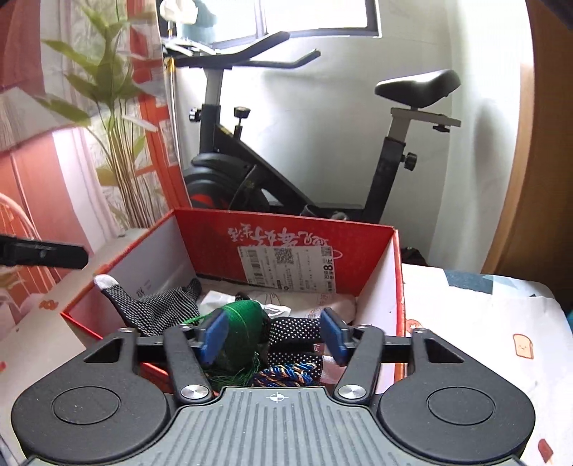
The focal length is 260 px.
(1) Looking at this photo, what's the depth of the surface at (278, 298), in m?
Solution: 0.364 m
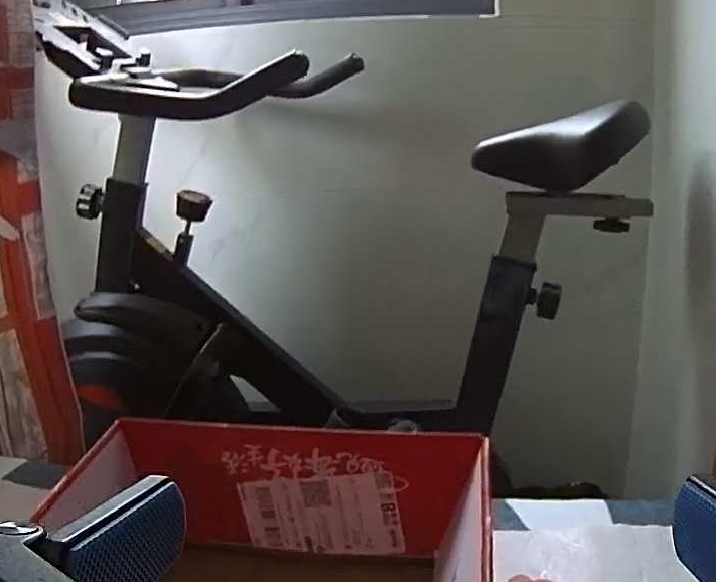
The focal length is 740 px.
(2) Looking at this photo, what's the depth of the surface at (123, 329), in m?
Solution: 1.145 m
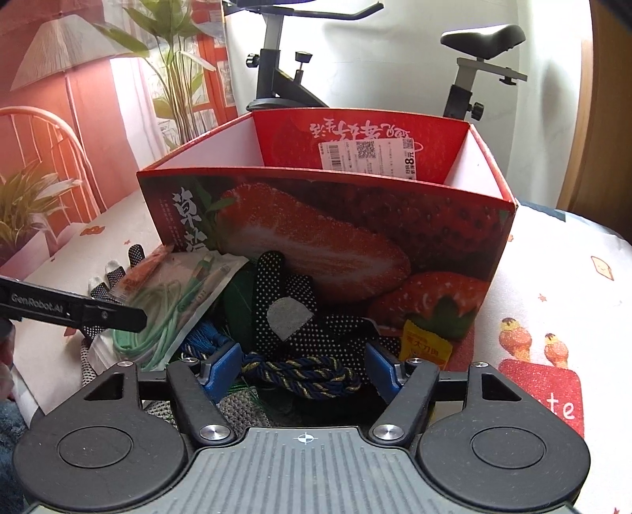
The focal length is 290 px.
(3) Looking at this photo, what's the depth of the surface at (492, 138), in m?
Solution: 0.851 m
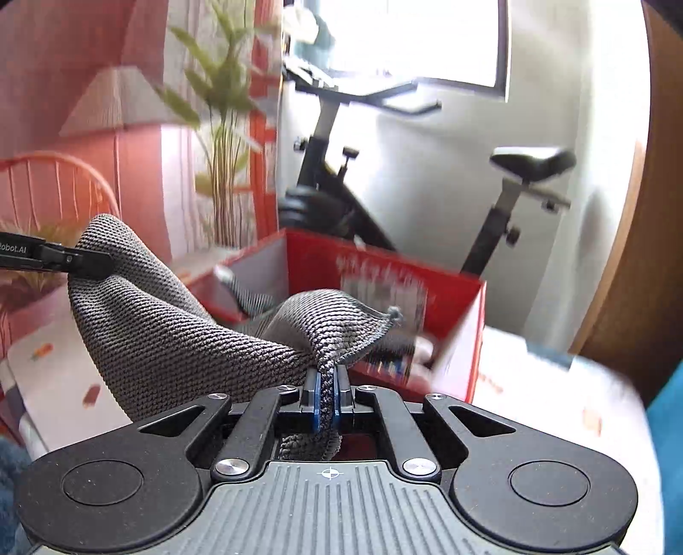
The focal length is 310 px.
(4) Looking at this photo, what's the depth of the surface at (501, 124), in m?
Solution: 0.855 m
